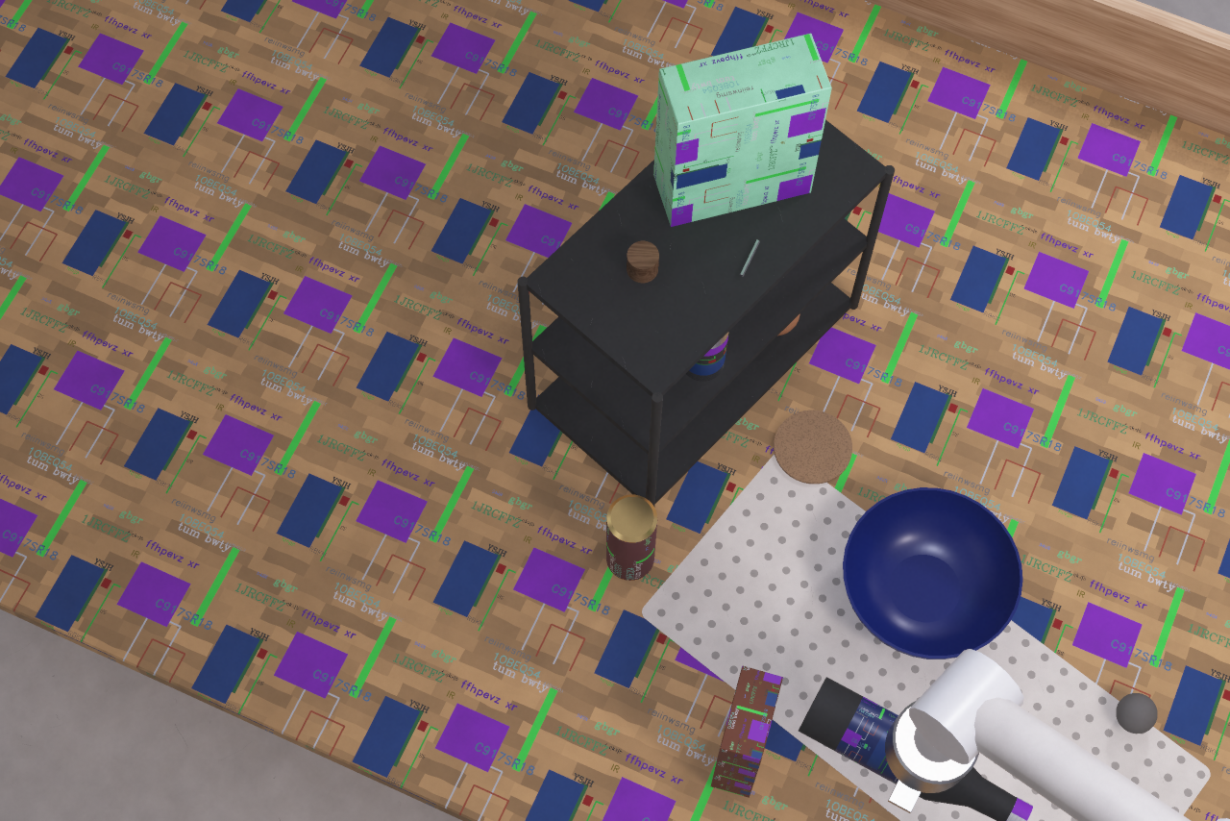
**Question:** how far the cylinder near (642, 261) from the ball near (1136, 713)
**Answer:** ~2 feet.

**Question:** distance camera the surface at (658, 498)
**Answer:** ~7 feet.

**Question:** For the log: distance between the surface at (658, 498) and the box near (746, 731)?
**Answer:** ~1 foot.

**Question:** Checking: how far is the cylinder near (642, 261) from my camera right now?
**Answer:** ~6 feet.

